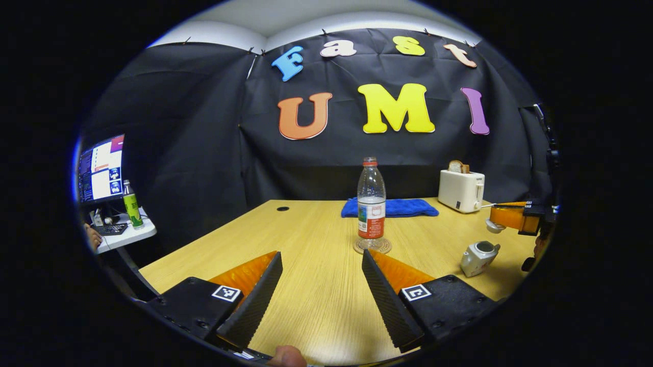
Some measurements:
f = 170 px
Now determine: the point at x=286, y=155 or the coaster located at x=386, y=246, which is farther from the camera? That's the point at x=286, y=155.
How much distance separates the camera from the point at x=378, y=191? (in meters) 0.303 m.
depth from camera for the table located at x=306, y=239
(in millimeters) 373 mm from the camera.
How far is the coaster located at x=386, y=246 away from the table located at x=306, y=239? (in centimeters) Somewhere around 18.8 cm.
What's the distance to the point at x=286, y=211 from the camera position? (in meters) Close to 0.605 m.
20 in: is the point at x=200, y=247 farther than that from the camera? no
